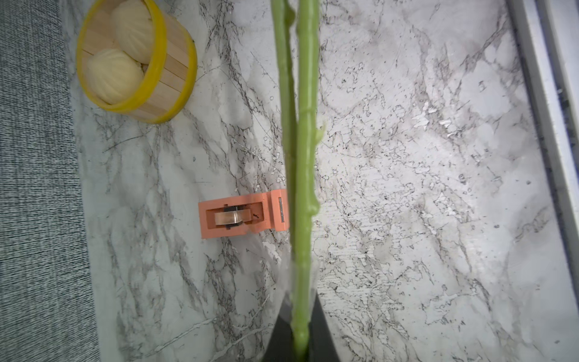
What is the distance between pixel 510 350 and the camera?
20.6 cm

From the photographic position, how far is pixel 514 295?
0.677 ft

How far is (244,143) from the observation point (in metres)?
0.29

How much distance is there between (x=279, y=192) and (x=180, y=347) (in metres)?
0.30

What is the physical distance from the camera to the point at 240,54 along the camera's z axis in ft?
0.96

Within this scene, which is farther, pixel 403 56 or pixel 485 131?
pixel 403 56

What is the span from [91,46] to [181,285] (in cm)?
35.2

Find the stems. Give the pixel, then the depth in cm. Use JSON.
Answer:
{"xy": [302, 157], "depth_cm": 6.4}

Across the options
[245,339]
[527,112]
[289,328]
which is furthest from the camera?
[245,339]

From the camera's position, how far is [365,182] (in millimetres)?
246

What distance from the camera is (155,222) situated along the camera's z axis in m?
0.33

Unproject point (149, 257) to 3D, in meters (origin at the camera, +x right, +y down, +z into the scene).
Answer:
(-0.241, 0.112, 0.332)

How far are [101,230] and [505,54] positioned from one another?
622 millimetres

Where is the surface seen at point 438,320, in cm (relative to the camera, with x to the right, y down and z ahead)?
(15.7, 14.0, 22.4)

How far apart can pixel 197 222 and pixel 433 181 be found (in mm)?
318

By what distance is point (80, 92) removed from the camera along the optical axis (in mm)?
383

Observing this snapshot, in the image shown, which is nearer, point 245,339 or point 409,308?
point 409,308

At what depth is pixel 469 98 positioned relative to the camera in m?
0.22
